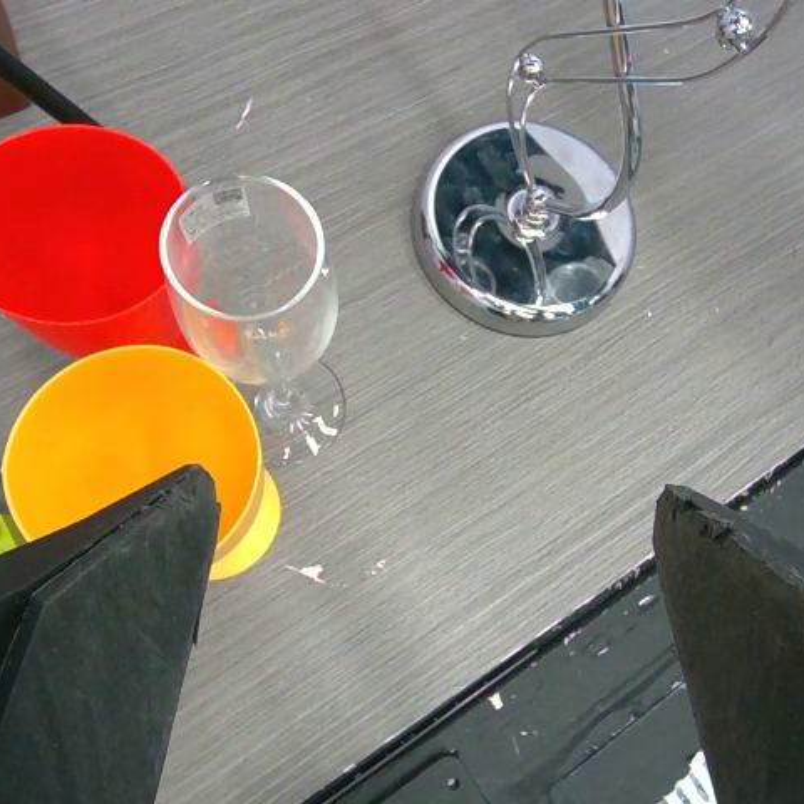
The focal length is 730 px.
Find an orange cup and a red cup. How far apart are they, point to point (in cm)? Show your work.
Orange cup: pixel (139, 411), depth ~ 28.4 cm
Red cup: pixel (59, 200), depth ~ 29.6 cm
Difference in the image plane ~ 9.5 cm
Depth difference = 29.6 - 28.4 = 1.2 cm
Distance = sqrt(difference in the image plane**2 + depth difference**2) = sqrt(9.5**2 + 1.2**2) = 9.6 cm
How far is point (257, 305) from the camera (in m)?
0.245
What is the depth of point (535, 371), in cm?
45.6
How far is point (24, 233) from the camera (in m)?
0.296
